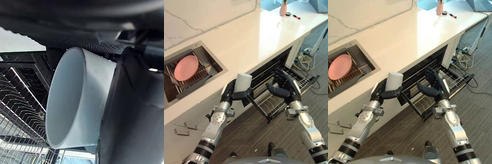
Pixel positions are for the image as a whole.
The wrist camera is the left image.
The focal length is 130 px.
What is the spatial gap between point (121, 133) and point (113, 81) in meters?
0.026

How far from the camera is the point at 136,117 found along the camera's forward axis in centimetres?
5.4

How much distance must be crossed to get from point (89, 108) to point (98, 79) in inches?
0.76

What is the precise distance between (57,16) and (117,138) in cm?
5.9

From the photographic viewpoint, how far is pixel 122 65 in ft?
0.193

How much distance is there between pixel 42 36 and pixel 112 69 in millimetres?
50

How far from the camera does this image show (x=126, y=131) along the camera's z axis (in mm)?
58

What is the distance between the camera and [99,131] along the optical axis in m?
0.082

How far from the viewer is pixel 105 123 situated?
0.070m

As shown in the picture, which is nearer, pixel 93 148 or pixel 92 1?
pixel 92 1

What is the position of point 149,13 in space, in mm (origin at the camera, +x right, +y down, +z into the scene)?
(24, -25, 45)

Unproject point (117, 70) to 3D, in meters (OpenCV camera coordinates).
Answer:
(0.017, -0.006, 0.063)

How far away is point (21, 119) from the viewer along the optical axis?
1.726 ft

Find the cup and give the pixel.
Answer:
(76, 100)

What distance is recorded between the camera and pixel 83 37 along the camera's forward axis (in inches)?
2.42

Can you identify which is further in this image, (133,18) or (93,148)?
(93,148)

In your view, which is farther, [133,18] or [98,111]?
[98,111]

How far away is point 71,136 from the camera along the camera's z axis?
8.1 centimetres
